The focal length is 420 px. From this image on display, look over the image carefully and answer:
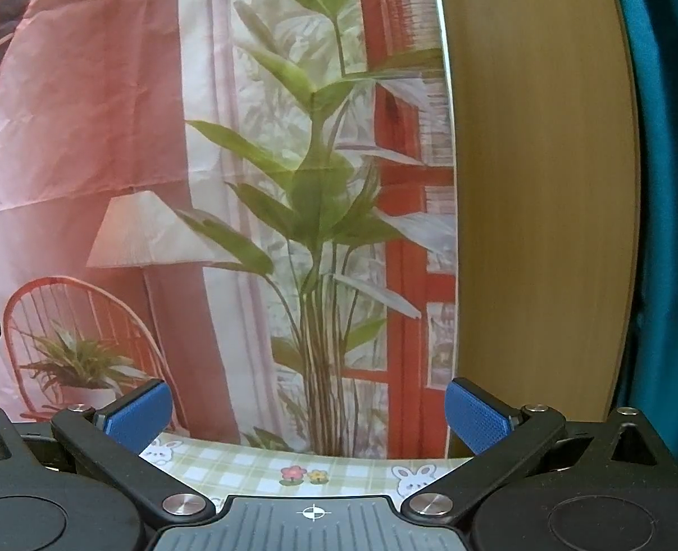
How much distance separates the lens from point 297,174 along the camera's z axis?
1.973 feet

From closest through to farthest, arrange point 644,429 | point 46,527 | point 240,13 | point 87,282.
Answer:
1. point 46,527
2. point 644,429
3. point 240,13
4. point 87,282

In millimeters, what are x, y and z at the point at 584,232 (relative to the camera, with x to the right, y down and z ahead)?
(390, -69, 585)

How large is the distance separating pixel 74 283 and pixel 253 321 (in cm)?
35.6

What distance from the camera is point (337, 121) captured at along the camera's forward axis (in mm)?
577

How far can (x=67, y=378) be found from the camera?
75.4 cm

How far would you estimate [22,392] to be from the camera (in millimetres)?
768

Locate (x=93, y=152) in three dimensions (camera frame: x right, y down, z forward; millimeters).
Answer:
(-410, -211, 603)

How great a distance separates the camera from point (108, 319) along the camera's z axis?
69.8 centimetres

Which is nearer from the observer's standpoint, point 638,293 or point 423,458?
point 638,293

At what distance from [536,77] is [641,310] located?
41.5 cm

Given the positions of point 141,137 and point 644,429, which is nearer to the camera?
point 644,429

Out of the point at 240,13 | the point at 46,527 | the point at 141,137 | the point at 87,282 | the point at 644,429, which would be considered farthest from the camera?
the point at 87,282

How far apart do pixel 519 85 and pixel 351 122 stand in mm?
266

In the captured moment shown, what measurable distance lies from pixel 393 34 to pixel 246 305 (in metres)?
0.478

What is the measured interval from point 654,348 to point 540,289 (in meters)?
0.230

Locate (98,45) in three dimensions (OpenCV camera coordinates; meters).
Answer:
(-0.400, -0.396, 0.551)

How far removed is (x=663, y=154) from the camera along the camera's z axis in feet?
1.600

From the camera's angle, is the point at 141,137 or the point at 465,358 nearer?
the point at 141,137

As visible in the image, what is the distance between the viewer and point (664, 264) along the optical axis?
0.516 m

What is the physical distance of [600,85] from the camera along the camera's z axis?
0.517 metres

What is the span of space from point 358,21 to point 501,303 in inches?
19.02

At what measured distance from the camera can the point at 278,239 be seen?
0.632 metres
